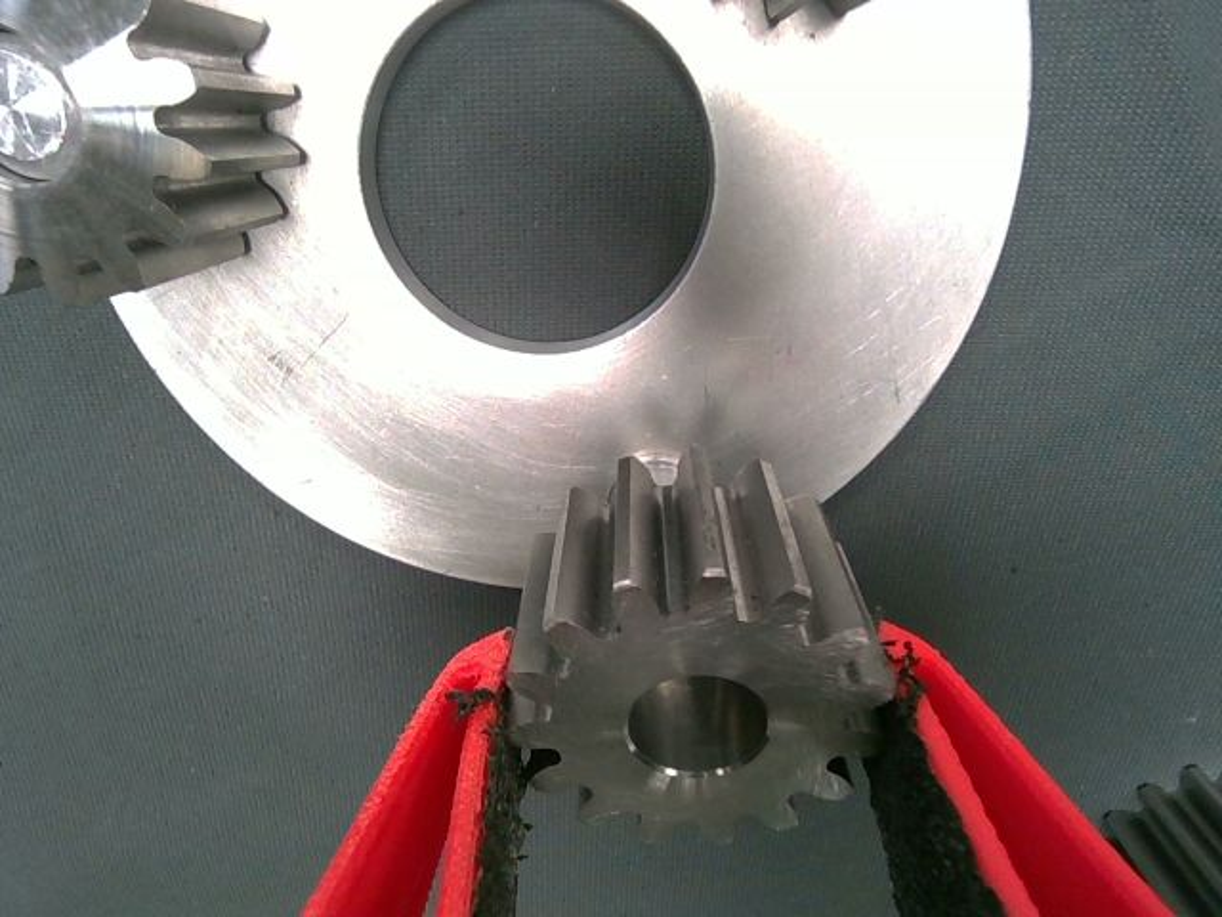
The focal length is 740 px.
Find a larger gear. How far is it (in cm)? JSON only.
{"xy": [697, 667], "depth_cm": 7.5}
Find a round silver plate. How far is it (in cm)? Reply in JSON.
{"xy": [434, 438], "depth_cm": 12.0}
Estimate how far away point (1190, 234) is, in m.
0.11
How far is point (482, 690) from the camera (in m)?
0.08
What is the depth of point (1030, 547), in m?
0.14
